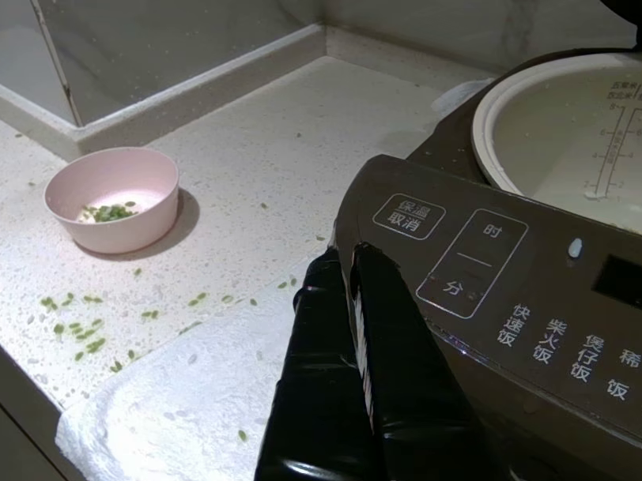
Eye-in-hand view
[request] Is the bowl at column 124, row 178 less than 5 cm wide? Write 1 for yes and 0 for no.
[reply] 0
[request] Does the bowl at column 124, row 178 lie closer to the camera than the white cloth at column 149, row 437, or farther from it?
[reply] farther
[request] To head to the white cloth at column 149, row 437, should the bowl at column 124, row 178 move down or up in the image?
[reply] down
